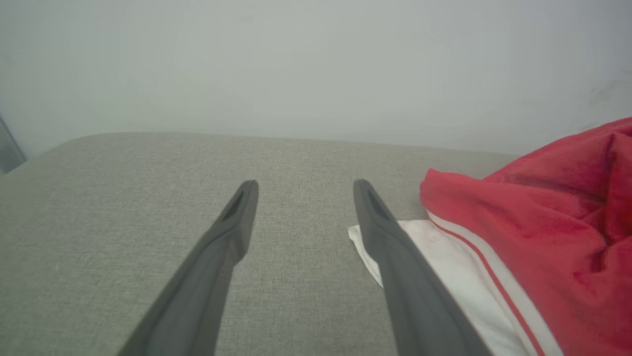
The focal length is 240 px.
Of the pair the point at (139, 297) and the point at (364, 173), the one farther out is the point at (364, 173).
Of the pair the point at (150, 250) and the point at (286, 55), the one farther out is the point at (286, 55).
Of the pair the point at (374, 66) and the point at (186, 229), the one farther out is the point at (374, 66).
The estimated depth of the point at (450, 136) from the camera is 591 millimeters.
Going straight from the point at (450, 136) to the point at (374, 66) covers 264 millimeters.
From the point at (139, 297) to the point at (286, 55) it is 451 millimeters.
